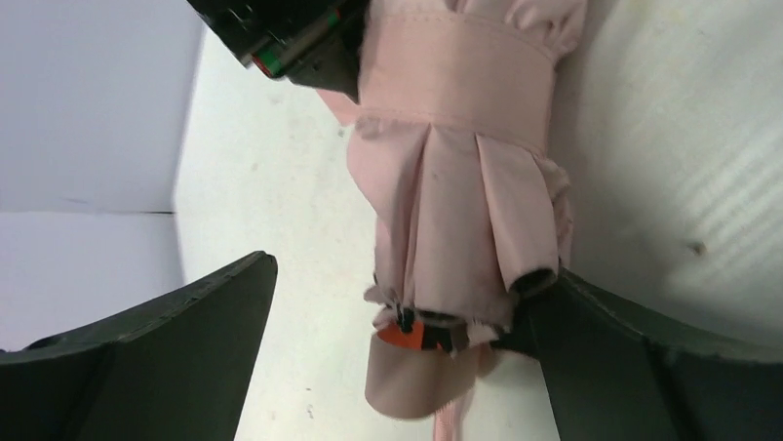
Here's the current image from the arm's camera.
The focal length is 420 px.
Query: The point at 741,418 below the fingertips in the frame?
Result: yes
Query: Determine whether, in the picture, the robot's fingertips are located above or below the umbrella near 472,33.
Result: below
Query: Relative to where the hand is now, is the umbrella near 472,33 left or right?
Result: right
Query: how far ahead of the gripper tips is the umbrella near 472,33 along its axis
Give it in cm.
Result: 3.1 cm
